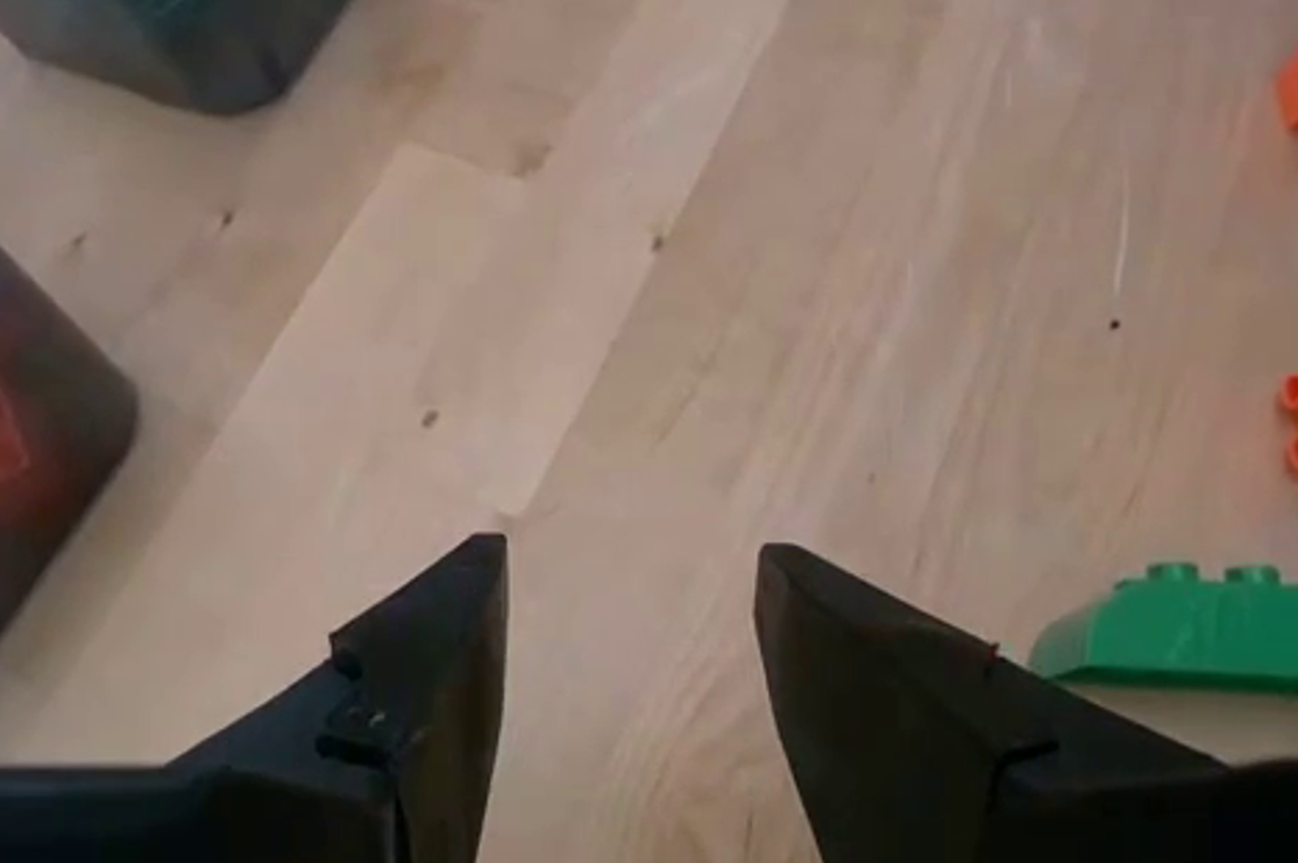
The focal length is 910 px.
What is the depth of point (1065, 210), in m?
0.254
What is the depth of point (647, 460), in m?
0.243
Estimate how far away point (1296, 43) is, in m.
0.265
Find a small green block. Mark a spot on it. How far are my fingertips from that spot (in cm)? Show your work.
Where the fingertips would meet: at (634, 596), depth: about 11.0 cm
Small green block: at (1252, 636), depth: about 19.1 cm
Forward = object depth - fingertip depth = 19.1 - 11.0 = 8.1 cm
Right of the fingertips: about 14.0 cm
Down from the fingertips: about 2.3 cm
Straight-line distance = sqrt(forward^2 + right^2 + down^2) = sqrt(8.1^2 + 14.0^2 + 2.3^2) = 16.3 cm
